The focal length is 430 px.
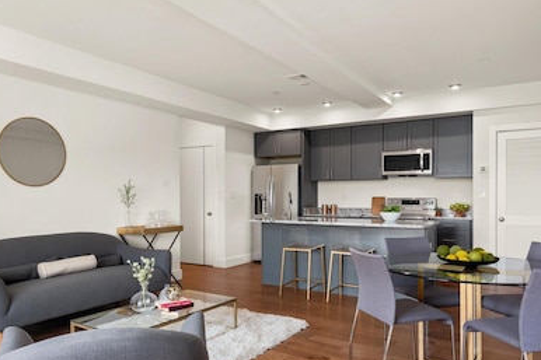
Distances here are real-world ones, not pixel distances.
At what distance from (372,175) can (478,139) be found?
1.67 metres

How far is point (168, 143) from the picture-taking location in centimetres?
610

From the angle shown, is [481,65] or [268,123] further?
[268,123]

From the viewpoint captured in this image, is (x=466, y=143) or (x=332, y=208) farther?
(x=332, y=208)

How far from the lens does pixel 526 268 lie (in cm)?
298

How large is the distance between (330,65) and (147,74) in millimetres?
2170

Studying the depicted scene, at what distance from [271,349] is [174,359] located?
2.11m

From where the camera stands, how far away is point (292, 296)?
16.9 ft

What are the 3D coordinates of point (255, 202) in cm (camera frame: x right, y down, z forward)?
(-28, 42, 776)

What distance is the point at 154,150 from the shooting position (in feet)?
19.3

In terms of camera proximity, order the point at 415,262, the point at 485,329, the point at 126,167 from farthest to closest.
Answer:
the point at 126,167 > the point at 415,262 > the point at 485,329

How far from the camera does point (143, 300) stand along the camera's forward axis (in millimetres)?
3297

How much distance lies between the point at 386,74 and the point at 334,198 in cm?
291

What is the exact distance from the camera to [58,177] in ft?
15.5

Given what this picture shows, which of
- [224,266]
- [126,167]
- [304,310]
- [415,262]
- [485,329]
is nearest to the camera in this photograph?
[485,329]

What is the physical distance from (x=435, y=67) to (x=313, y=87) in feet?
4.99

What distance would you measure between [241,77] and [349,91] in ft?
4.54

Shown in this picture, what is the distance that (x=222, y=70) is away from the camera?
5040 millimetres

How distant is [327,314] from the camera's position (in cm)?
437

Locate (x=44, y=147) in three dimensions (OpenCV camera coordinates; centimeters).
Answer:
(-246, -34, 461)

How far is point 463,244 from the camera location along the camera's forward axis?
20.1ft

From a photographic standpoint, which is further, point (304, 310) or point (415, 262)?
point (304, 310)

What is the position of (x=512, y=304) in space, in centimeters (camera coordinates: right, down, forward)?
(167, 87, 295)
